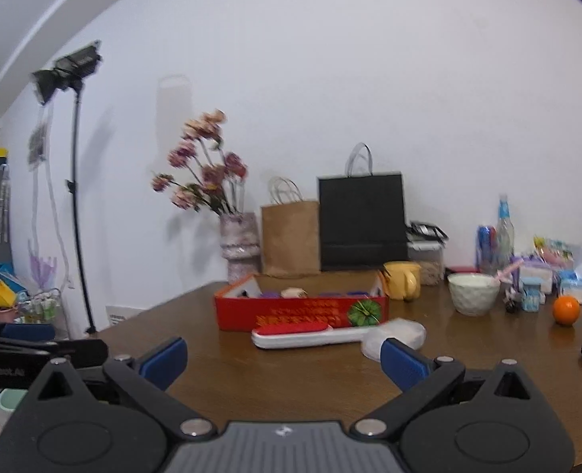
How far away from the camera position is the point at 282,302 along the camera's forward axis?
0.52m

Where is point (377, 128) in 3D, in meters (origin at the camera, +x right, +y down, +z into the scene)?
(0.277, -0.355, 0.891)

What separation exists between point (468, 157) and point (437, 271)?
0.39 m

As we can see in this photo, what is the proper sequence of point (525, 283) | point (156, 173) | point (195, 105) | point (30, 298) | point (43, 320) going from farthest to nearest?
1. point (30, 298)
2. point (43, 320)
3. point (156, 173)
4. point (195, 105)
5. point (525, 283)

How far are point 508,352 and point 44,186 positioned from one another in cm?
241.1

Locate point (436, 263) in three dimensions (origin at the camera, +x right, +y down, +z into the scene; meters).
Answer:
(0.414, 0.069, 0.773)

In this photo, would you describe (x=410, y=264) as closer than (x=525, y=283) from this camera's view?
No

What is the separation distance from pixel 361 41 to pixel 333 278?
0.83 metres

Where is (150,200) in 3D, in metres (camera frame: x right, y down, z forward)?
(-0.605, -0.170, 1.189)

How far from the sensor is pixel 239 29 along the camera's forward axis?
100.6 centimetres

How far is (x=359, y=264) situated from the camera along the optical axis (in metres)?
0.83

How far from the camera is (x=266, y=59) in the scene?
983 millimetres

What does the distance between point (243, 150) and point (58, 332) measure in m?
1.78

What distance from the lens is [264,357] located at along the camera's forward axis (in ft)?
1.41

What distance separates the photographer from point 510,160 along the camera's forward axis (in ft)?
2.48

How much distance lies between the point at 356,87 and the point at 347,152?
23.8cm

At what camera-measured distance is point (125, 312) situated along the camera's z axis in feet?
4.26

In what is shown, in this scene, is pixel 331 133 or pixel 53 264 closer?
pixel 331 133

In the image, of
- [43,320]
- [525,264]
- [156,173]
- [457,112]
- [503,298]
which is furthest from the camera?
[43,320]

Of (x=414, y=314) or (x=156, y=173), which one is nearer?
(x=414, y=314)

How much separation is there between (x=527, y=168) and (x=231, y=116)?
3.476 feet

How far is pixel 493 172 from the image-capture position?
2.560 feet

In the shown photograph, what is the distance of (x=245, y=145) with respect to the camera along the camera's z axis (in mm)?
1035
